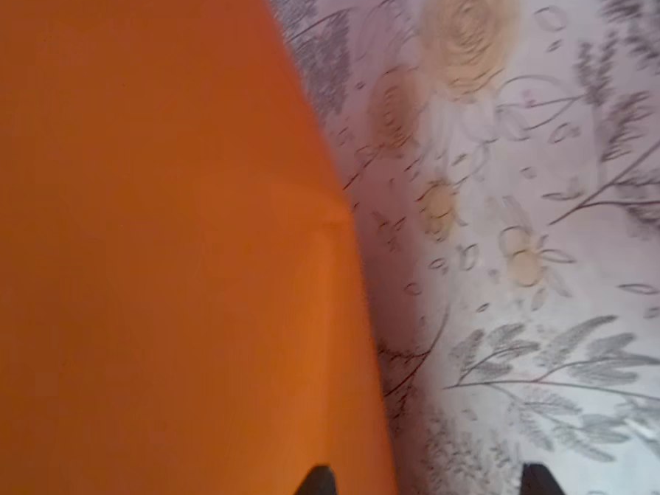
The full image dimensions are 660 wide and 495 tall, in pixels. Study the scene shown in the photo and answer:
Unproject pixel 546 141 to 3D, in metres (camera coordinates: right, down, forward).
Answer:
(0.060, -0.028, 0.128)

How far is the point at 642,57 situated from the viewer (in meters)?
0.104

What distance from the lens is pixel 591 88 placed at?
0.115 meters

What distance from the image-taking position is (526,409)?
0.145 meters

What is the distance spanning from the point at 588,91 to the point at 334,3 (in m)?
0.121

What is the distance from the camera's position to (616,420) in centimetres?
12.1

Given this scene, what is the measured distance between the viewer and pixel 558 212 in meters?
0.128

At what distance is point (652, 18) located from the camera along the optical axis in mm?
101

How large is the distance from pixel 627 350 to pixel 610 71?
66 mm

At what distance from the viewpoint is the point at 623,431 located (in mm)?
120

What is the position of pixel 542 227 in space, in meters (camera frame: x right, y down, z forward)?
(0.061, -0.005, 0.133)

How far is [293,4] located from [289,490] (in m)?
0.185

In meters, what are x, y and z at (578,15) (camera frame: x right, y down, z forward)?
(0.064, -0.056, 0.116)

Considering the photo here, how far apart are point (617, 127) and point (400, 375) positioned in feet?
0.394

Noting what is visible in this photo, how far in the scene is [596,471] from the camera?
128 mm

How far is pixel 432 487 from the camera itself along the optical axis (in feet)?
0.611
